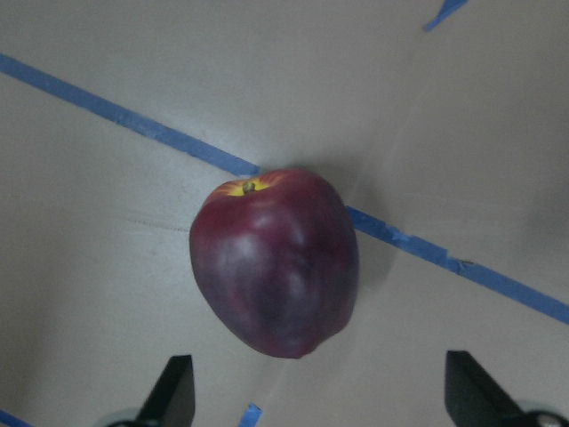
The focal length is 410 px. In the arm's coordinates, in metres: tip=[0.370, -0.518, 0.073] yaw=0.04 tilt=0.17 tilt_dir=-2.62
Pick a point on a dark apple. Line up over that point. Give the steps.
Dark apple: pixel (273, 246)
Going straight down, the gripper lands at: (320, 346)
Offset right in the picture: about -0.018 m
Offset up in the picture: about 0.046 m
Picture right, in the arm's axes = (cos(yaw), sin(yaw)) = (cos(0.04), sin(0.04)) = (0.999, 0.040)
Picture up, in the arm's axes = (-sin(yaw), cos(yaw)) = (-0.040, 0.999)
Move = offset right * picture right + offset up * picture up = -0.018 * (0.999, 0.040) + 0.046 * (-0.040, 0.999) = (-0.020, 0.045) m
Target = tip + move = (0.370, -0.518) + (-0.020, 0.045) = (0.350, -0.473) m
Length of the move = sqrt((-0.020)^2 + 0.045^2) = 0.049 m
Already lined up (within 0.02 m)? 0.049 >= 0.02, so no
